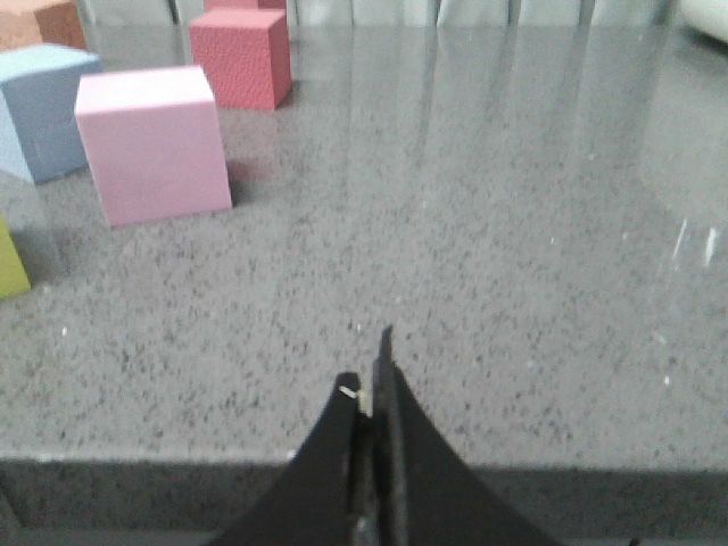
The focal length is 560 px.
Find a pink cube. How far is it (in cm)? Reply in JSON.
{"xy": [148, 122], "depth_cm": 26.6}
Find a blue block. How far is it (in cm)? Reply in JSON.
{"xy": [41, 148], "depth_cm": 32.8}
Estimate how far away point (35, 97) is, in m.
0.316
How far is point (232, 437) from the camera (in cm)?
18.0
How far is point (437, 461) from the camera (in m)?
0.079
